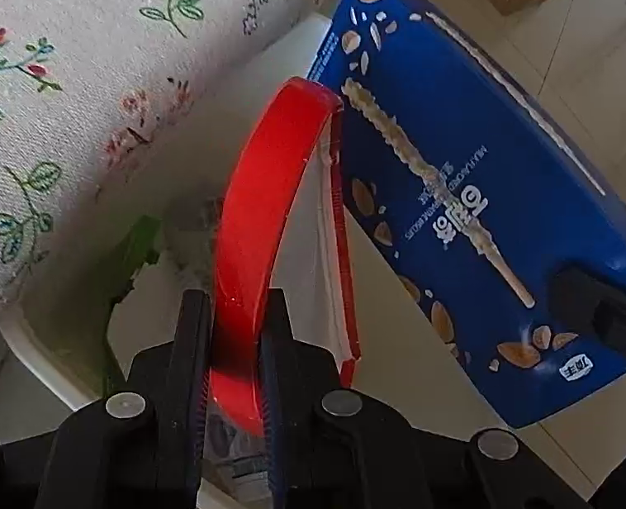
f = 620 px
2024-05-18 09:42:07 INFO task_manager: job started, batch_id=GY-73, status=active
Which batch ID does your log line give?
The batch ID in the log is GY-73.

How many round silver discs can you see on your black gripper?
Three

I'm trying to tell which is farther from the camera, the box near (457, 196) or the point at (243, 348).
The box near (457, 196) is the more distant one.

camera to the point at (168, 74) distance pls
Approximately 146 millimeters.

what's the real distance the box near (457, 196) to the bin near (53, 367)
approx 153 millimeters

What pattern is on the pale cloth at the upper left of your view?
Flowers and green leaves

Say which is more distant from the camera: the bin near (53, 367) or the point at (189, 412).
I'd go with the bin near (53, 367).

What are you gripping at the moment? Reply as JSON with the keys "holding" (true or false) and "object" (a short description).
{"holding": true, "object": "curved red item with a whitish inside"}

